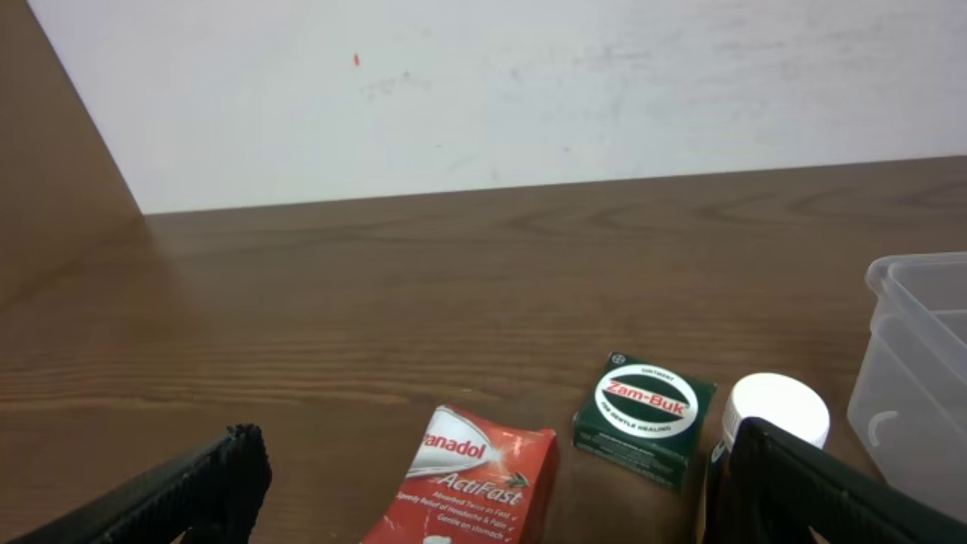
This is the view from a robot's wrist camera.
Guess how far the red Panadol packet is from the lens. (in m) ~0.229 m
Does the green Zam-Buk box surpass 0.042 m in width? yes
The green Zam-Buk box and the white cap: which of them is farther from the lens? the green Zam-Buk box
